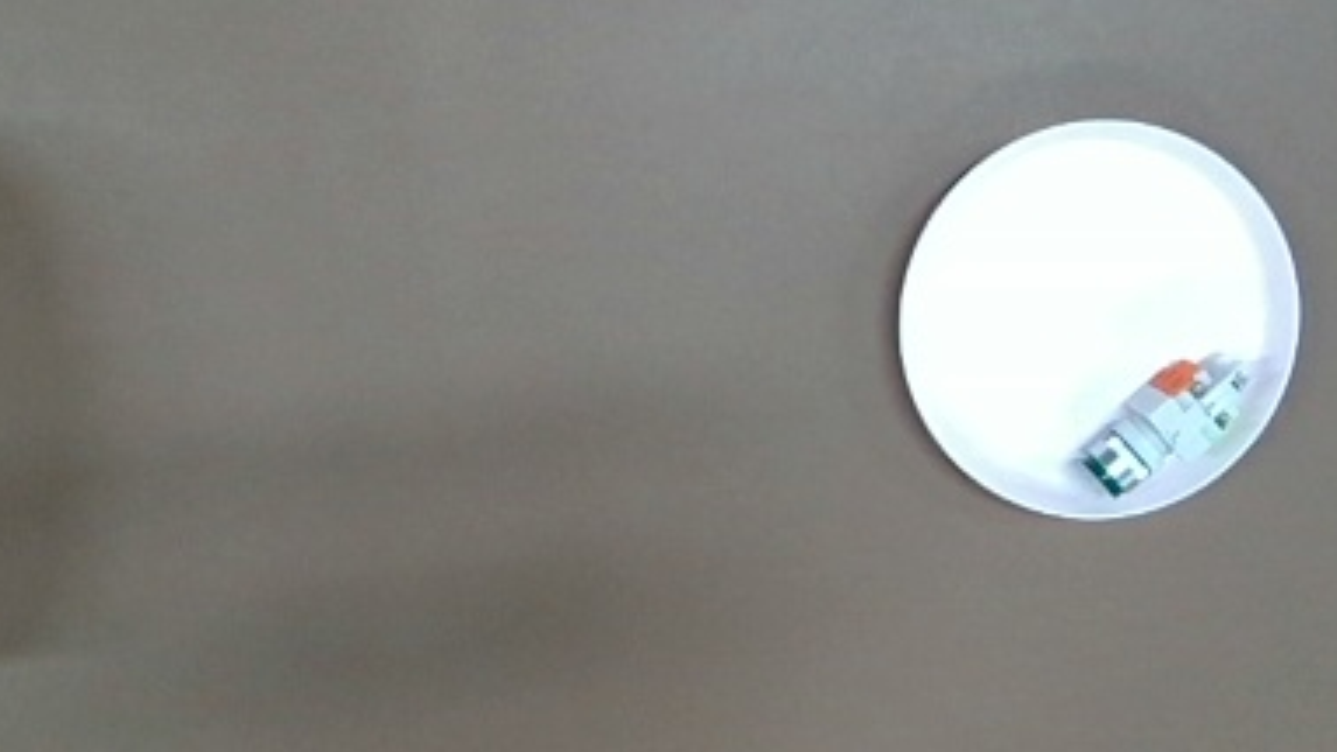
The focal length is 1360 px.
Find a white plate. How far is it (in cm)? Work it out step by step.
Pixel: (1104, 253)
Edge pixels: (1099, 120), (1099, 519)
Span in pixels = 519 - 120 = 399 px
Actual span ≈ 18.4 cm
Distance from the camera = focal length × actual span / span in pixels = 1360 × 18.4 / 399 = 62.7 cm
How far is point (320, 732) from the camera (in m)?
0.662
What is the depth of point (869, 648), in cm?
65.7
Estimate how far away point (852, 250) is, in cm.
63.5
